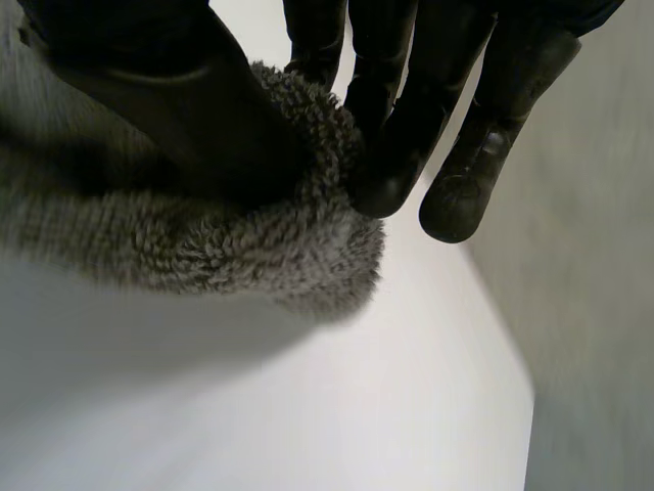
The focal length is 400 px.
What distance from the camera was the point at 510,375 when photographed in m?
0.587

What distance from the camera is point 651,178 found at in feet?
1.676

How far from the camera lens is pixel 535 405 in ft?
2.117

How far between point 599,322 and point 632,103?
0.300 m

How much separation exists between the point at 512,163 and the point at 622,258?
0.642ft

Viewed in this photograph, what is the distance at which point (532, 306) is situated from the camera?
2.025ft

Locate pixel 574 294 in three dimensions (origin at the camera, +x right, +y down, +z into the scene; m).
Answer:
(0.368, 0.076, 0.584)

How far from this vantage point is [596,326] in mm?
578

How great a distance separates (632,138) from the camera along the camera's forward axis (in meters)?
0.512

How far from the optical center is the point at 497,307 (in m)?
0.644

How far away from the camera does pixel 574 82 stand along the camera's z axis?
53.0 cm

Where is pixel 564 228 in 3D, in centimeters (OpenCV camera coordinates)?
(34.6, -1.9, 57.3)

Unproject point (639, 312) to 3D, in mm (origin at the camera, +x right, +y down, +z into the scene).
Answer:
(435, 97, 549)

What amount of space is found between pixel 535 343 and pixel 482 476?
288 millimetres

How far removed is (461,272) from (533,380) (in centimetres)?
22.3

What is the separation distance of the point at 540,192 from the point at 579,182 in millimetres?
51

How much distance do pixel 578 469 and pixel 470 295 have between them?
0.344 metres

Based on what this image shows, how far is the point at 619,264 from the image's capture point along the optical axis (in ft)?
1.797
